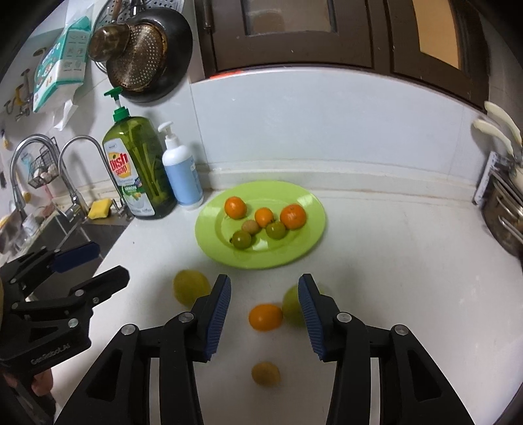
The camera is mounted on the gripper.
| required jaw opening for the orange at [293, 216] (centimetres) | 3.9 |
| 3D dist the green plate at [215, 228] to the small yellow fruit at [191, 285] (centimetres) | 13.9 |
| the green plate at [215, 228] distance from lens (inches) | 13.5 |
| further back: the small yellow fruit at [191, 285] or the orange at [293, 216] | orange |
